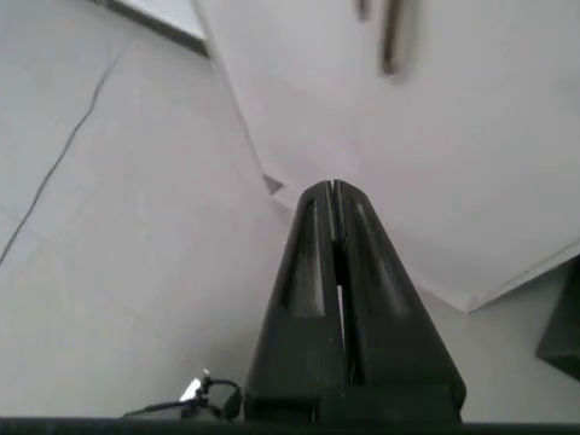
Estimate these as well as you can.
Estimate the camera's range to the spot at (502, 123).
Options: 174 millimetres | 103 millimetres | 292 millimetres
292 millimetres
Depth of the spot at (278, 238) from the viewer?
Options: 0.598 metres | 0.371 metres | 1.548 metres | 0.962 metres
0.962 metres
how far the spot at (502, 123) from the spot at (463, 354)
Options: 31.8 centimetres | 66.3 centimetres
66.3 centimetres
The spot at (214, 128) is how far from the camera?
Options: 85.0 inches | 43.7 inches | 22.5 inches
43.7 inches
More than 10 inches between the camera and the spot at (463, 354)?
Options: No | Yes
Yes
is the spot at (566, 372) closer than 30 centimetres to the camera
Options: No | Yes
No
